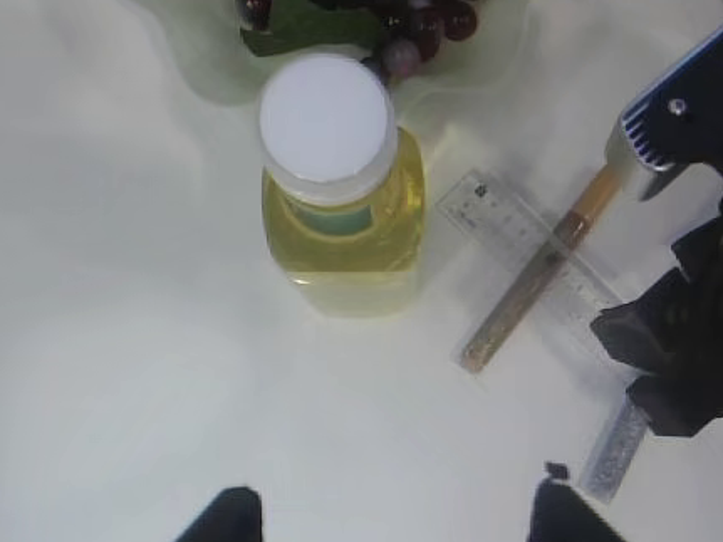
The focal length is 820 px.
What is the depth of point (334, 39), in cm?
41.6
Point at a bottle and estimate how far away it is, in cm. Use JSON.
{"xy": [344, 177], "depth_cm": 23.2}
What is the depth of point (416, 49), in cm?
41.2
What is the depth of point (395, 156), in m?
0.245
